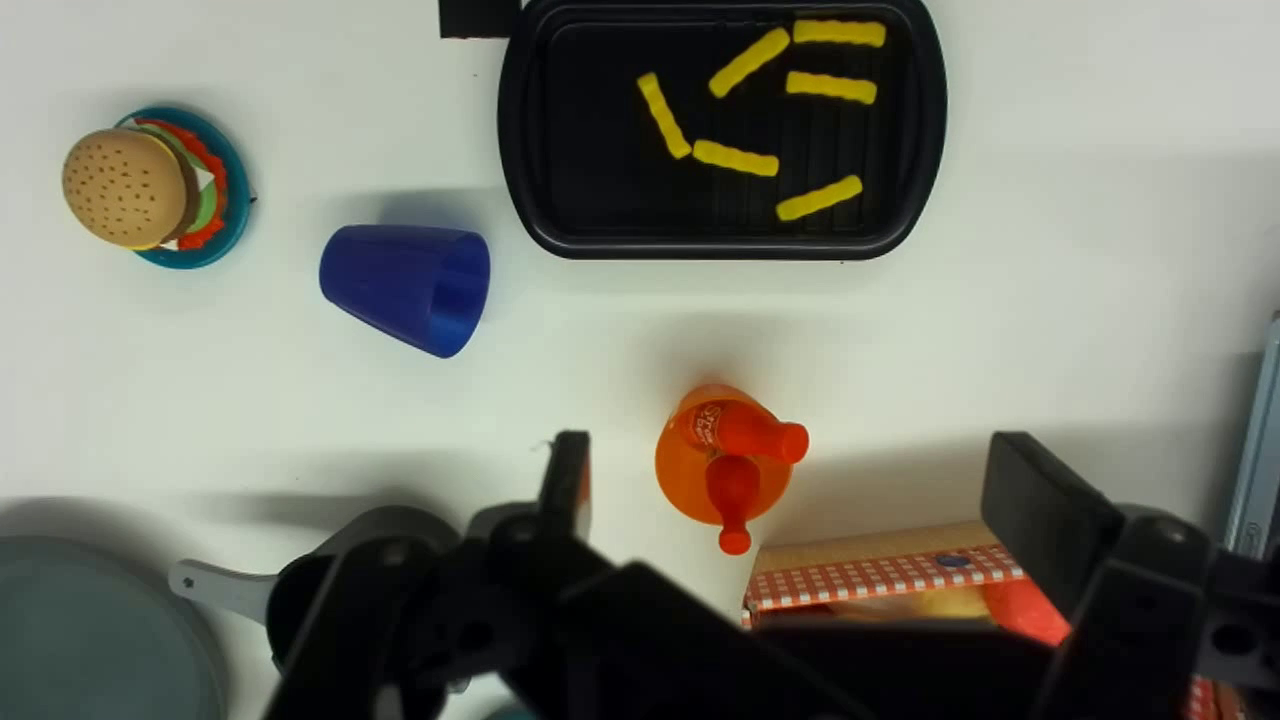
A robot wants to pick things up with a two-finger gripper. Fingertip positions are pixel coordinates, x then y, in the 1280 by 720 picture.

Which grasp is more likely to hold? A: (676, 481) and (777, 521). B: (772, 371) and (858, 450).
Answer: A

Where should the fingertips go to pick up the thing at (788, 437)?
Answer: [[742, 382], [811, 490]]

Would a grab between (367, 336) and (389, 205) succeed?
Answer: Yes

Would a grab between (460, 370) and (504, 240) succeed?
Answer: No

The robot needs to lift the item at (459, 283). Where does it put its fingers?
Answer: [[409, 355], [415, 209]]

